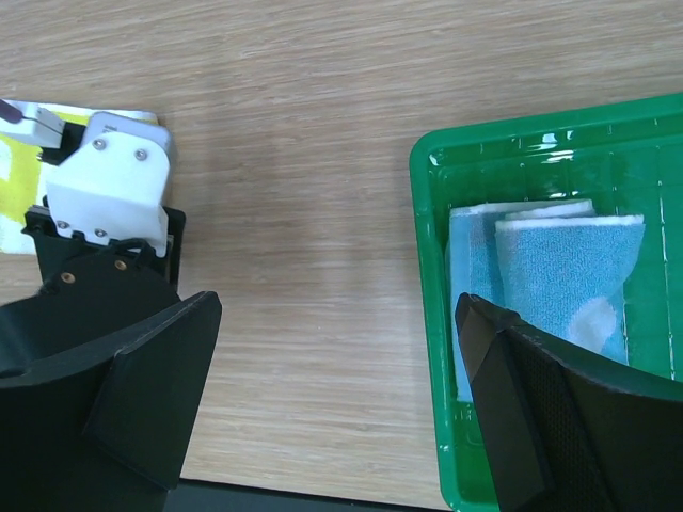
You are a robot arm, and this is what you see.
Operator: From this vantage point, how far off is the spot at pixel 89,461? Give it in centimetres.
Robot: 7.6 centimetres
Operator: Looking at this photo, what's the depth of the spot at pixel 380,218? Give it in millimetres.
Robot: 326 millimetres
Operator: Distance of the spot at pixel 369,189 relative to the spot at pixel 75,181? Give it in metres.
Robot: 0.198 metres
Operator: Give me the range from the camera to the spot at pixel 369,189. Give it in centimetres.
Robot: 32.6 centimetres
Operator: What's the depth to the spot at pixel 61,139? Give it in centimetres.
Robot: 20.0 centimetres
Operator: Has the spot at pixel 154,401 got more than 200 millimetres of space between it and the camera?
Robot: no
